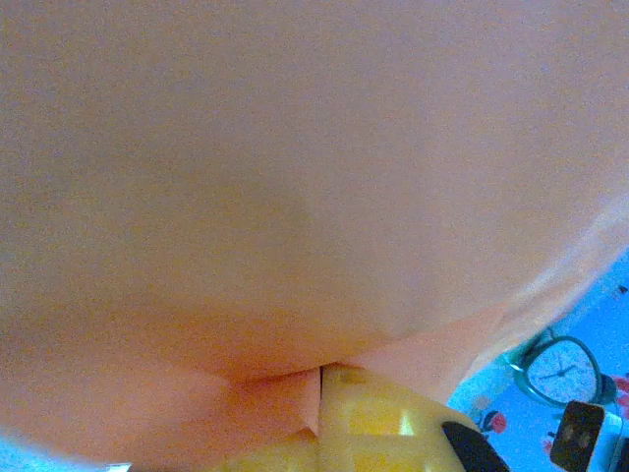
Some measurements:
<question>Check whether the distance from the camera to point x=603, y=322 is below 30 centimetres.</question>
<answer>no</answer>
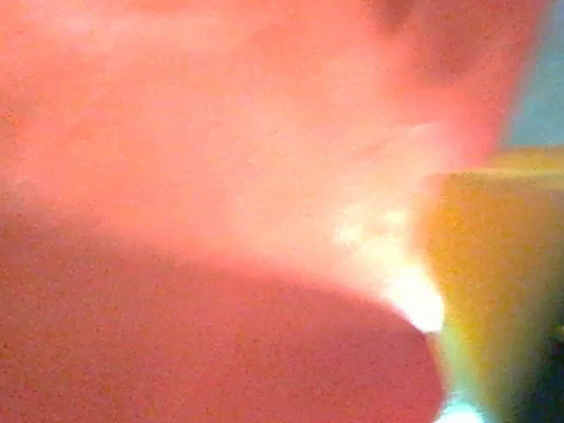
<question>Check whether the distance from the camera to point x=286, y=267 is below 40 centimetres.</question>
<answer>yes</answer>
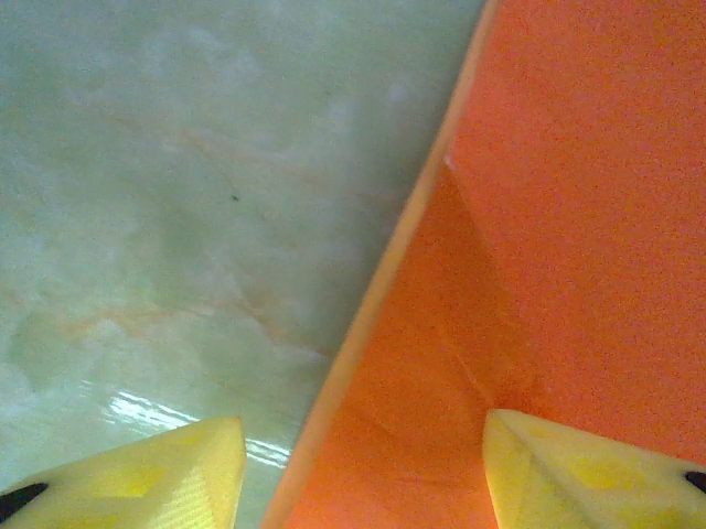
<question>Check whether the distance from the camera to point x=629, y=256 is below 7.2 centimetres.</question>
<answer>no</answer>
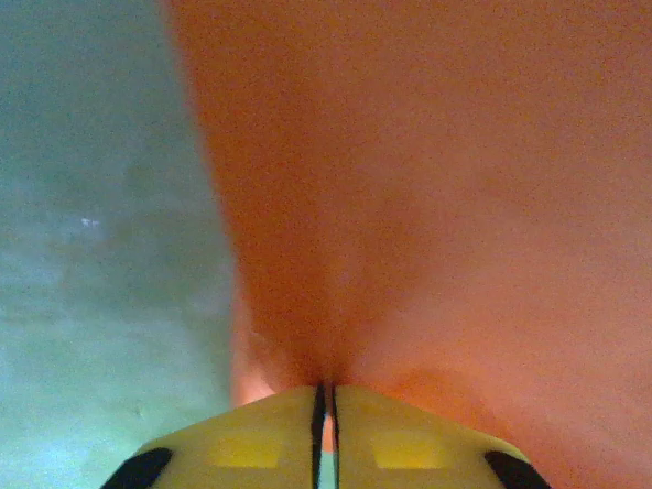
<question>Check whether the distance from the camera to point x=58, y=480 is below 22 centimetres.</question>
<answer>yes</answer>
